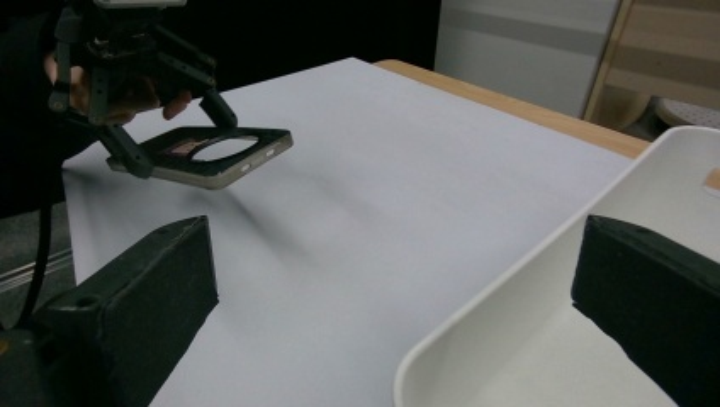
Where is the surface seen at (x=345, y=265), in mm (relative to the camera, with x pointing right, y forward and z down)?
(-10, 287, 49)

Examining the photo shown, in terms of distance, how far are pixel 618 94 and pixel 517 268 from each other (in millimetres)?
1691

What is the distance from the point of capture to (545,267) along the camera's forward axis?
6.98 inches

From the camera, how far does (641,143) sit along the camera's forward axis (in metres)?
0.456

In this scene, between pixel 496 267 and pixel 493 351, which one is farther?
pixel 496 267

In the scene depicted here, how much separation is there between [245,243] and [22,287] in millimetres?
1246

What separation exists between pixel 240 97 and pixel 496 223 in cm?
44.3

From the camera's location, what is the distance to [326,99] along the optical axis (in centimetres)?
56.0

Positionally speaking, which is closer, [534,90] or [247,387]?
[247,387]

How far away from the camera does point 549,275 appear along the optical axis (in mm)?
188

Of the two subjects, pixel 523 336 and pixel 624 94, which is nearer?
pixel 523 336

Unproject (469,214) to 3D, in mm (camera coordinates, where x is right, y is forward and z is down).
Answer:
(98, 329, 10)

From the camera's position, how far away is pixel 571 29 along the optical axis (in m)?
1.330

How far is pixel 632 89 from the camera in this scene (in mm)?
1283

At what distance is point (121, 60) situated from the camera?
27.4 cm

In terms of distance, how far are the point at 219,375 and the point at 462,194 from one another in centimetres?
25.1

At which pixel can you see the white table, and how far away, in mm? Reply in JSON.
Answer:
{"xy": [382, 195], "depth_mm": 357}

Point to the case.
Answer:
(208, 155)

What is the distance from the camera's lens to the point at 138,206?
1.186ft
